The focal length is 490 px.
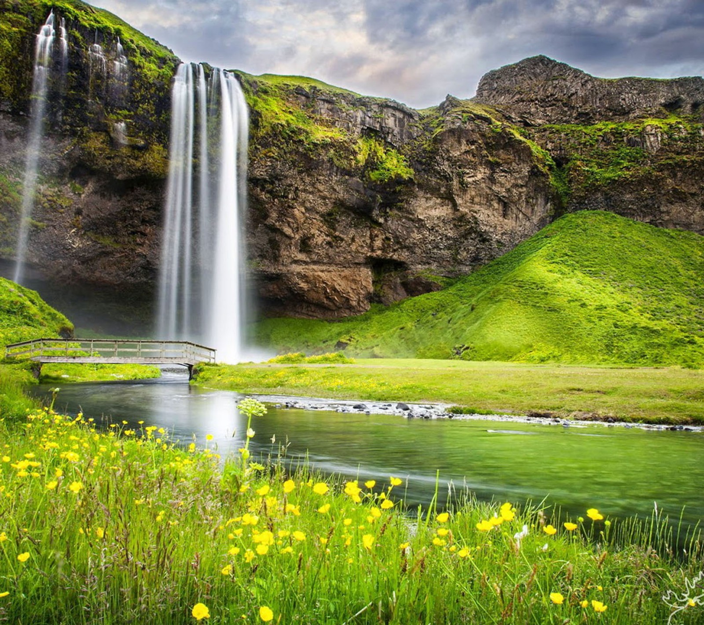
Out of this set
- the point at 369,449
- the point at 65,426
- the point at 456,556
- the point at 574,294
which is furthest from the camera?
the point at 574,294

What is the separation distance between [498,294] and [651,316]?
17.2 m

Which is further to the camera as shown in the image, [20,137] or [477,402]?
[20,137]

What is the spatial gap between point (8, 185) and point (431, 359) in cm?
5871

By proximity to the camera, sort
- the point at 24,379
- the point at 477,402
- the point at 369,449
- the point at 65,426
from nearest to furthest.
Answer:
the point at 65,426
the point at 369,449
the point at 477,402
the point at 24,379

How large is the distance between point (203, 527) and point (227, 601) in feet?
3.16

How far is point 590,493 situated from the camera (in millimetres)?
9727

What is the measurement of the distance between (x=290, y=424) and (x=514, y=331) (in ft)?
134

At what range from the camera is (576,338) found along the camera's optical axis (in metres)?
51.3

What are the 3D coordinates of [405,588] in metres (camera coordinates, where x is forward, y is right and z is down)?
(3.03, 0.33, 1.71)

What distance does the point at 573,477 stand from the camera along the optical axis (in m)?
11.1

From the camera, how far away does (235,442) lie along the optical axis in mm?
15094

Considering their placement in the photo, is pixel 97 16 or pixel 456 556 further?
pixel 97 16

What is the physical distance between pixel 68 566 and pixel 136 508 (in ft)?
3.10

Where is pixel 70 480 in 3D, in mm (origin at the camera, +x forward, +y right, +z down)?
(5699, -3271, 1954)

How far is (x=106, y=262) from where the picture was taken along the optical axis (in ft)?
242

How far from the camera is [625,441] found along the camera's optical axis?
16.2 meters

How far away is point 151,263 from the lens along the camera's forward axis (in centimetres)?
7644

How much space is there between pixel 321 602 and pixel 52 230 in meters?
77.3

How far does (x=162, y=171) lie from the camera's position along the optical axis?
7088cm

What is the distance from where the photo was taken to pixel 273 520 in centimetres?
387

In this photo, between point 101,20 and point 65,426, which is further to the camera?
point 101,20

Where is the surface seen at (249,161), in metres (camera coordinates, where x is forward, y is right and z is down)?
(75.81, -15.80, -23.40)
